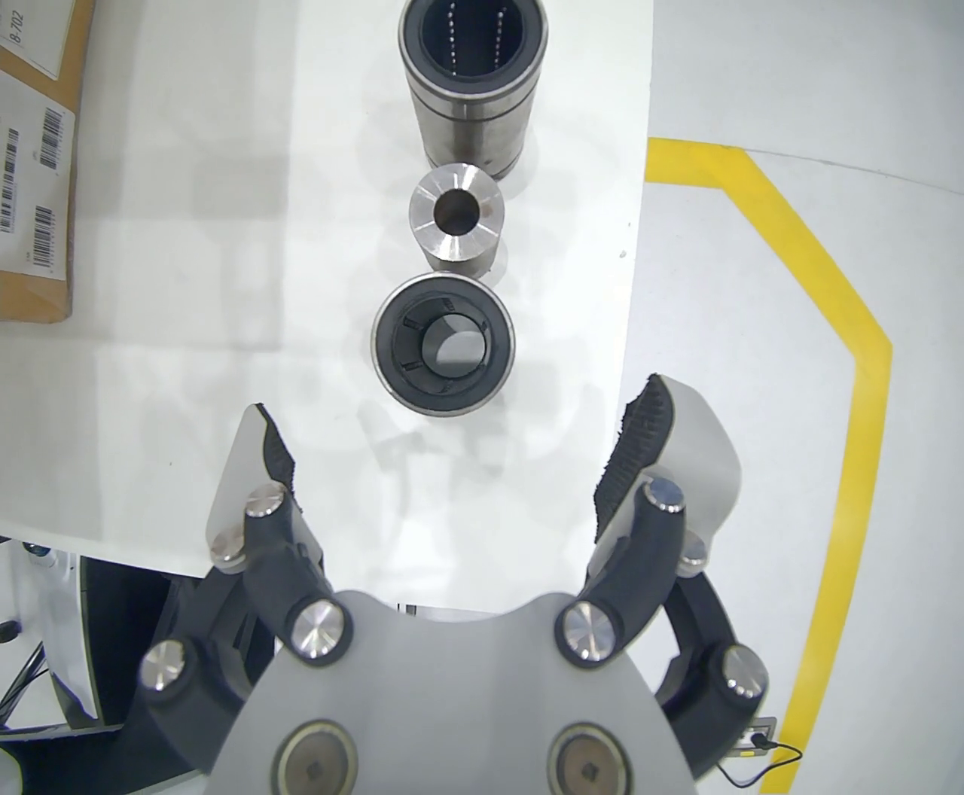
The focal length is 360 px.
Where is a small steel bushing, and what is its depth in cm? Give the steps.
Pixel: (456, 220)
Edge pixels: (410, 208), (501, 227)
Size in the image = sqrt((501 - 410)^2 + (227 - 208)^2) = 93 px
Real size ≈ 3.7 cm
Depth = focal length * real size / size in the image = 360 * 3.7 / 93 = 14.3 cm
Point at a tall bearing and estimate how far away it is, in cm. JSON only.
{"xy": [471, 81], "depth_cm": 11.7}
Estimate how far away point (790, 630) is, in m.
0.785
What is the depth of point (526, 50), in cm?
11.5
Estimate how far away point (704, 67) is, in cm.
71.7
